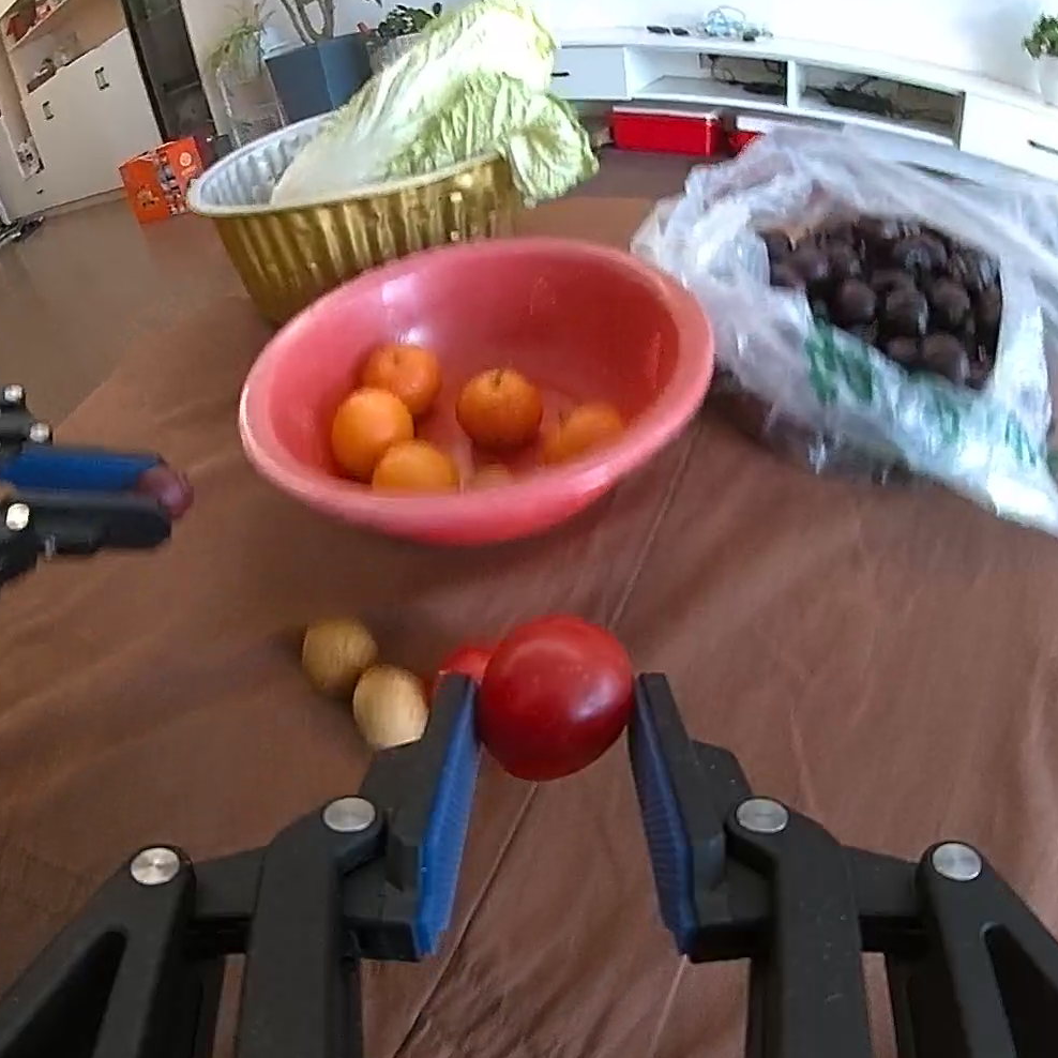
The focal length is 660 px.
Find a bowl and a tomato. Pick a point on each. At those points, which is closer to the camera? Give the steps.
Bowl: pixel (615, 320), depth ≈ 29.7 cm
Tomato: pixel (556, 695), depth ≈ 10.7 cm
Comparison: 10.7 < 29.7
Closer: tomato
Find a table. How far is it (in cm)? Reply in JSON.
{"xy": [925, 695], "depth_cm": 19.3}
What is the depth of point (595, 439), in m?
0.245
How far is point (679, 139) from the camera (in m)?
1.787
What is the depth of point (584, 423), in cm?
25.0
